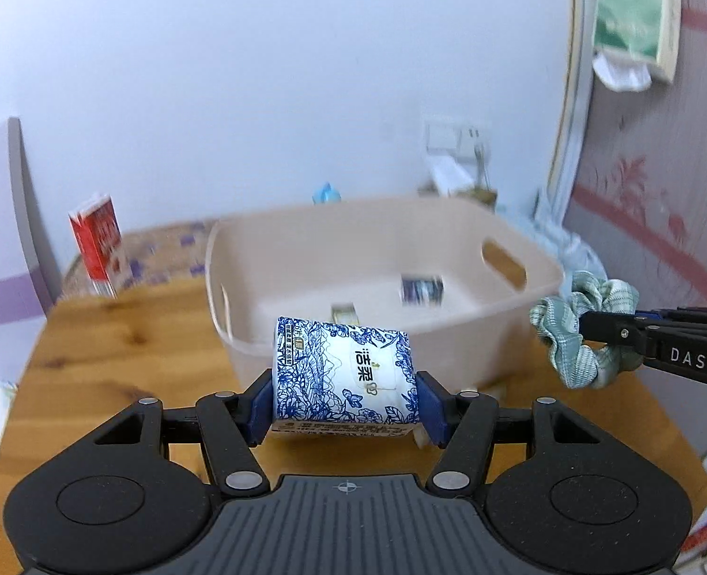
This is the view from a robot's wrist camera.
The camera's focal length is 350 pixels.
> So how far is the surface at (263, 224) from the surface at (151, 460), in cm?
approximately 30.8 cm
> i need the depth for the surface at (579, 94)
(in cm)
approximately 61.8 cm
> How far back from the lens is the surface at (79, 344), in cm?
approximately 32.8 cm
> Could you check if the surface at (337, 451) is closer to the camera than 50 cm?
yes
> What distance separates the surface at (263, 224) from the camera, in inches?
approximately 13.6 in
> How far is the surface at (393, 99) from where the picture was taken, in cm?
approximately 58.2 cm
